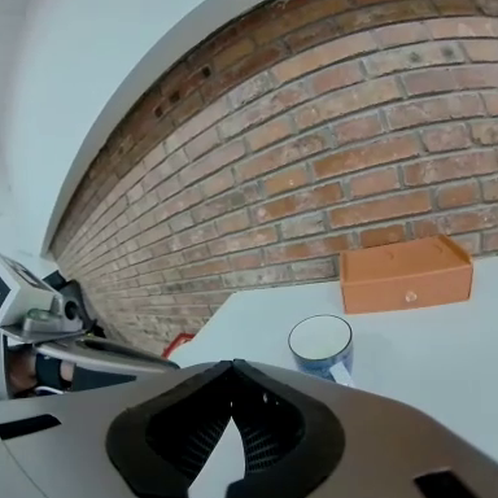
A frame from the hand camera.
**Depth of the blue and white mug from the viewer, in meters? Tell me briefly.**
Around 0.220 m.

